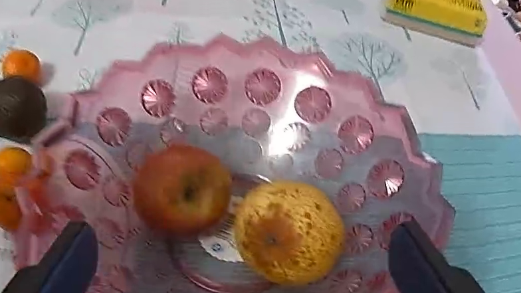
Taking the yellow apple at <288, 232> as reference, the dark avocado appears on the left side in the photo.
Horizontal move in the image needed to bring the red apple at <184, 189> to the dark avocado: left.
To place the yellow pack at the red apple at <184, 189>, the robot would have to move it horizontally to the left in the image.
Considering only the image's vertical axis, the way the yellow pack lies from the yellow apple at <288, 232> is up.
